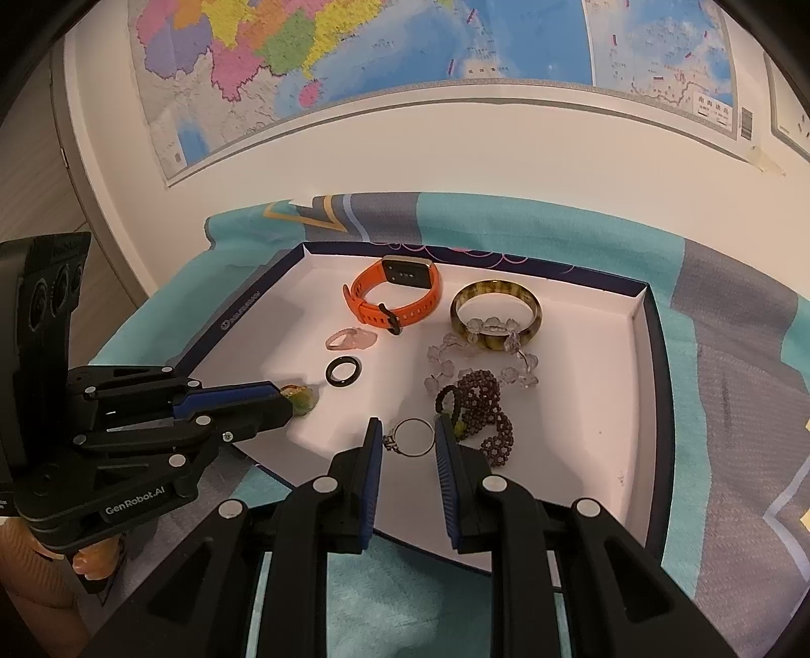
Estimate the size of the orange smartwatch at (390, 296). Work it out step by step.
True size ≈ 6.7 cm
Opposite edges: (358, 319), (435, 265)
Size in pixels = √((435 − 358)² + (319 − 265)²) = 94 px
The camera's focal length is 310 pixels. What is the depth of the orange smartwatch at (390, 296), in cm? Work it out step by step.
Depth = focal length × true size ÷ size in pixels = 310 × 6.7 ÷ 94 = 22.1 cm
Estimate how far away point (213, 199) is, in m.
0.438
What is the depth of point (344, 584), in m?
0.109
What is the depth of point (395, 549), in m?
0.118
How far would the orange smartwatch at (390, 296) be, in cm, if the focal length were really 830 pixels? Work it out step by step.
Depth = focal length × true size ÷ size in pixels = 830 × 6.7 ÷ 94 = 59.2 cm
